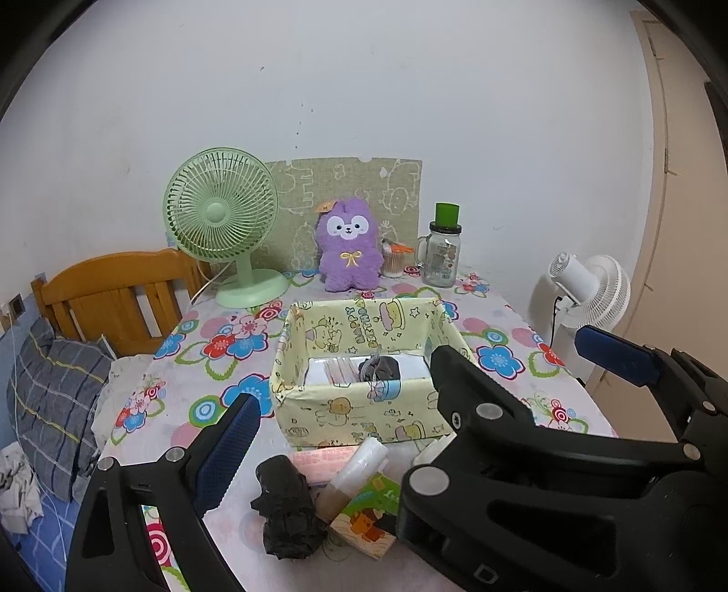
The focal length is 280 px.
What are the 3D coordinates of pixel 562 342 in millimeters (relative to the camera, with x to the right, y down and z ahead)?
(857, 105, 1013)

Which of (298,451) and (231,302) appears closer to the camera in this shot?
(298,451)

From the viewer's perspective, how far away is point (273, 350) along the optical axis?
1.391 ft

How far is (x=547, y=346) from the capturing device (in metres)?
0.43

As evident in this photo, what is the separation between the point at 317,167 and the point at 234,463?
64.8 cm

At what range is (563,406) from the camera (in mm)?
310

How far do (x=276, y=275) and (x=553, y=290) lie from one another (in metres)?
0.91

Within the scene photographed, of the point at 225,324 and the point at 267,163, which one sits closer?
the point at 225,324

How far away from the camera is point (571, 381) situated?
1.148ft

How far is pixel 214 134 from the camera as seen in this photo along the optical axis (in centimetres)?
49.0

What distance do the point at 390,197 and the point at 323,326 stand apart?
430 mm

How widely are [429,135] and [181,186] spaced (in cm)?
55.6

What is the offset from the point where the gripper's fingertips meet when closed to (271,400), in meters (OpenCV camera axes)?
(-0.085, 0.039, 0.102)

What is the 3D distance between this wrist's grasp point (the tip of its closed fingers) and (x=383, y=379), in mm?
170

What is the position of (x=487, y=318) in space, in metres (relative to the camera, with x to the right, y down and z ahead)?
(0.234, -0.001, 0.512)

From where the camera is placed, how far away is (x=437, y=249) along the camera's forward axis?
58.5cm

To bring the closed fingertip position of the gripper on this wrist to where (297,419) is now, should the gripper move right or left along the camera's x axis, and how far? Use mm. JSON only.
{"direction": "left", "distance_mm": 64}

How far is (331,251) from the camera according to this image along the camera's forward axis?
580mm

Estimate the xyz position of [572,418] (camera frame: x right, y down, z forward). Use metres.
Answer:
(0.282, 0.137, 0.291)

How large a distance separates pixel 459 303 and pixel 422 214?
0.873 feet

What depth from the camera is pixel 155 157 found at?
0.48m

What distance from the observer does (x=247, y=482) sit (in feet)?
0.77

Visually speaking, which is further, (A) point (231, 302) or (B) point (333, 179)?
(B) point (333, 179)

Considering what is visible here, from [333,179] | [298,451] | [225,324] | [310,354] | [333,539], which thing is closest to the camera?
[333,539]

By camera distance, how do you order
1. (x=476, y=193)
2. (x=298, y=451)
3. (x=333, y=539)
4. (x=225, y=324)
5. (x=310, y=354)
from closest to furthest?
(x=333, y=539) < (x=298, y=451) < (x=310, y=354) < (x=225, y=324) < (x=476, y=193)

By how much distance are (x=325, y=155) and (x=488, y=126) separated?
1.416 feet

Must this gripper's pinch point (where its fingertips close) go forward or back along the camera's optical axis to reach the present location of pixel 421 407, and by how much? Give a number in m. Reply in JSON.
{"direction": "forward", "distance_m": 0.119}
